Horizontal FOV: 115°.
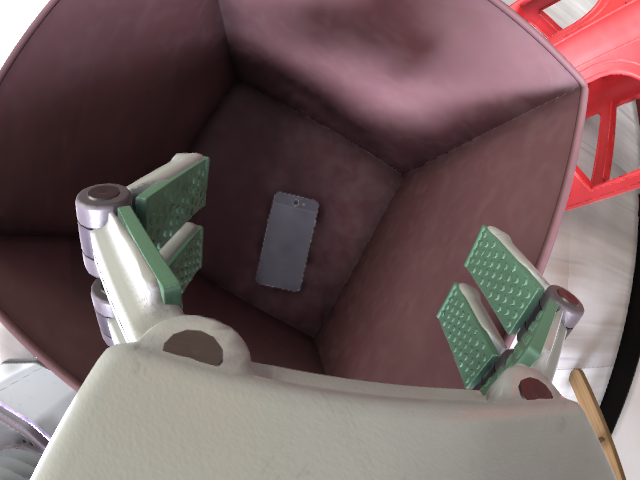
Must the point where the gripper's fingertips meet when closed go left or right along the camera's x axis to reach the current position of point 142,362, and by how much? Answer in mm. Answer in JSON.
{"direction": "left", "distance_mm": 29}

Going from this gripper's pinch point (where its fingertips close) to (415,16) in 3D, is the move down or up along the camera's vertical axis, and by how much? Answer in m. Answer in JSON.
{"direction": "up", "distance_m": 0.187}

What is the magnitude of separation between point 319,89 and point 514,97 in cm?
27.2

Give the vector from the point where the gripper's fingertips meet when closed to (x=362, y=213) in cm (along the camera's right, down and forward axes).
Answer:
(6.6, -4.8, 41.5)

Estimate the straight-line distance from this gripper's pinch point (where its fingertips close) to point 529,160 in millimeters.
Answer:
185

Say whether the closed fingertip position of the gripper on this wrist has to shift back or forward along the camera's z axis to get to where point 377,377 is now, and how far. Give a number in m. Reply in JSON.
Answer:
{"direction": "forward", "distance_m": 0.131}

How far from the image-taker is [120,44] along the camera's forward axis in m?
0.208

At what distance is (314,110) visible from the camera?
0.494 meters

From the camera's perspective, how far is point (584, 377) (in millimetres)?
576

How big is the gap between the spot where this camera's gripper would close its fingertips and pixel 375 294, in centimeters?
26.6

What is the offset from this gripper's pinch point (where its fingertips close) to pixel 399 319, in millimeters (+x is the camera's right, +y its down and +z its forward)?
(67, 72, 157)

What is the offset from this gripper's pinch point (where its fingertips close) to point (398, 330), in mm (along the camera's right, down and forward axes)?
(64, 80, 147)

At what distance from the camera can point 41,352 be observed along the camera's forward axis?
0.384 ft

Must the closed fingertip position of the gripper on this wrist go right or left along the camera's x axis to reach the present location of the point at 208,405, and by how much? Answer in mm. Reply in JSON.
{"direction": "left", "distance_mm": 20}

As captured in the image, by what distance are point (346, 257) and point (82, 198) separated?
0.490 meters

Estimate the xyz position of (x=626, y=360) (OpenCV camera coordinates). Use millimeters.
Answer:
(961, 378, 611)

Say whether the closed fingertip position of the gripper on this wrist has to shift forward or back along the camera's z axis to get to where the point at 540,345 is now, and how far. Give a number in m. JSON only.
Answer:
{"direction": "back", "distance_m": 0.073}

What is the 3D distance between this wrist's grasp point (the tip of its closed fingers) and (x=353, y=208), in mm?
419

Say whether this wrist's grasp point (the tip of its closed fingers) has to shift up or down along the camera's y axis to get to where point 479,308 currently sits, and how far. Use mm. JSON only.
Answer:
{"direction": "down", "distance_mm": 26}

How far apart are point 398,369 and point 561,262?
2.100ft
